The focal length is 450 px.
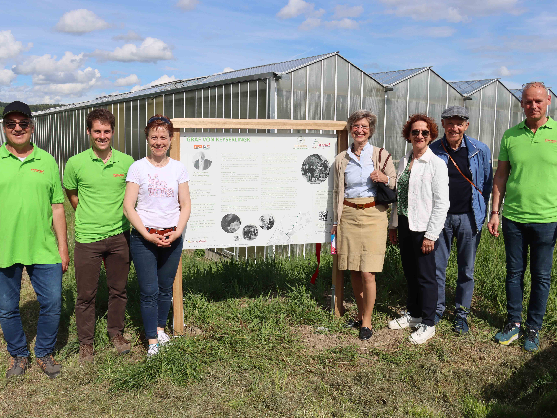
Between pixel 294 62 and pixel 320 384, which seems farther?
pixel 294 62

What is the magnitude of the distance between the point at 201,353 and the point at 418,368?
1831 mm

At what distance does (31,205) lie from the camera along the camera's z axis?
342 centimetres

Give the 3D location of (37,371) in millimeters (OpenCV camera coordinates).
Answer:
(-2003, 1353, 3716)

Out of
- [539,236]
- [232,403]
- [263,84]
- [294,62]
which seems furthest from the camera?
[294,62]

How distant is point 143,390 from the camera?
341 cm

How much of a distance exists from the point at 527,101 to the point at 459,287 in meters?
1.79

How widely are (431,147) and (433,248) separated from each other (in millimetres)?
999

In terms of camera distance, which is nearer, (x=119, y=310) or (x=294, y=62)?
(x=119, y=310)

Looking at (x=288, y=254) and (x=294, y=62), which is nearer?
(x=288, y=254)

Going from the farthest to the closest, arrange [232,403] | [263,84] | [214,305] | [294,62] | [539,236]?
[294,62]
[263,84]
[214,305]
[539,236]
[232,403]

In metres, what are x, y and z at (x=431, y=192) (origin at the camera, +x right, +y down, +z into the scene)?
(1.33, -0.14, 3.92)

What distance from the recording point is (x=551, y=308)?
15.1ft

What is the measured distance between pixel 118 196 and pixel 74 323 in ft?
5.52

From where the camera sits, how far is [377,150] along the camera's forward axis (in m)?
4.10

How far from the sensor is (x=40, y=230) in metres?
3.48

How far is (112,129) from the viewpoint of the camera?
12.1 feet

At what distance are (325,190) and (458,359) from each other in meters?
1.95

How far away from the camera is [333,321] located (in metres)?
4.55

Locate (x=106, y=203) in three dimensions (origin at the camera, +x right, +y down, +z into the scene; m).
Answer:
(-1.40, -0.04, 3.63)

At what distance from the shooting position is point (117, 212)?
12.1 feet

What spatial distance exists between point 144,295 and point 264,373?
1.18m

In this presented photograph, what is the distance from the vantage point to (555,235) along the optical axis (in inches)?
156
